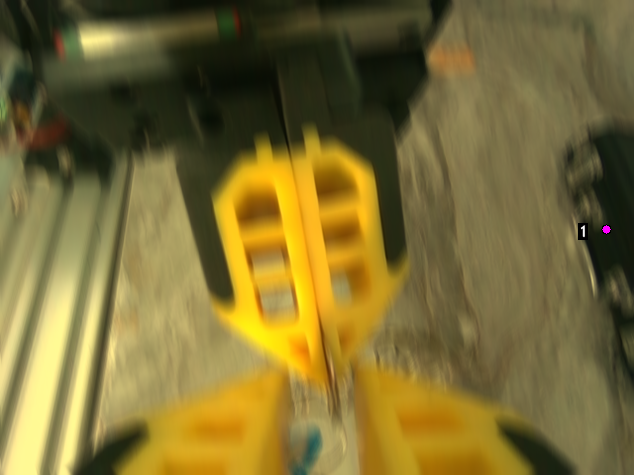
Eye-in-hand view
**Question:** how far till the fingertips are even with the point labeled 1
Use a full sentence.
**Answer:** Depth-wise, along the approach, the point labeled 1 lies in front of the fingers by 28.1 centimeters.

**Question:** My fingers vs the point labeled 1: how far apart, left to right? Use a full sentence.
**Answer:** I need to move sideways to line up with the point labeled 1, and the move is 29.0 centimeters to the right.

